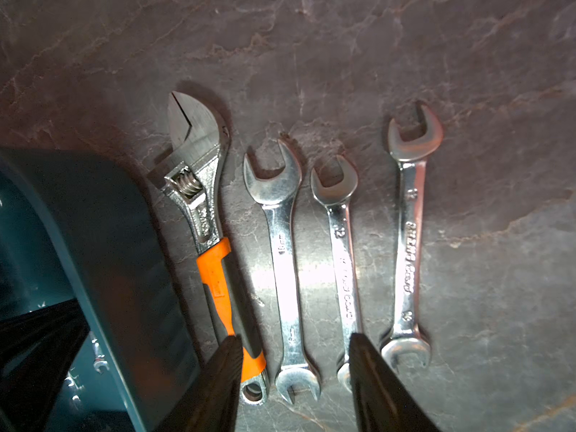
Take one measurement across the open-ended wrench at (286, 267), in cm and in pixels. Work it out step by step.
True size ≈ 14.1 cm
Edges: (273, 177), (304, 386)
Size in the image = √((304 − 273)² + (386 − 177)²) = 211 px
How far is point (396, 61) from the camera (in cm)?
12.2
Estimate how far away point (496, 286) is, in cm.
14.0
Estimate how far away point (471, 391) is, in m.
0.158
